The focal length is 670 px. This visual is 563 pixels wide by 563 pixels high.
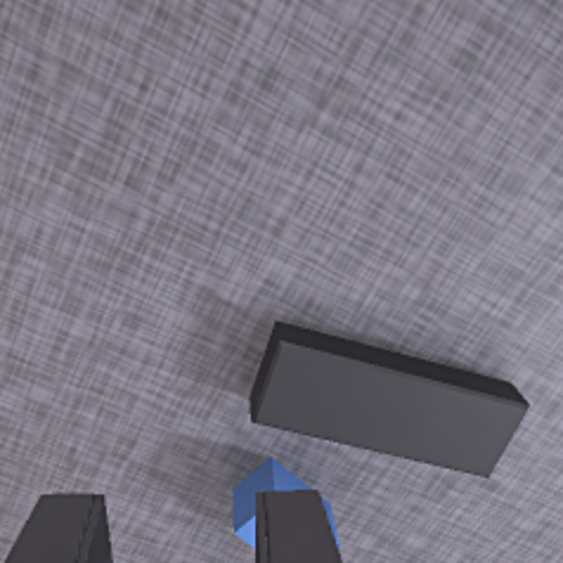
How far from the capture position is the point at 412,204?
22.6cm

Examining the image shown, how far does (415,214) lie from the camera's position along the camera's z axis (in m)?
0.228

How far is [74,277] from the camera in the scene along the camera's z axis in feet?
0.736

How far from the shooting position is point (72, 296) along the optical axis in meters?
0.226

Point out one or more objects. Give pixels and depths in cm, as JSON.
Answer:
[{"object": "block", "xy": [384, 400], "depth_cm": 22.8}]

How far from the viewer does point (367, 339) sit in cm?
24.1
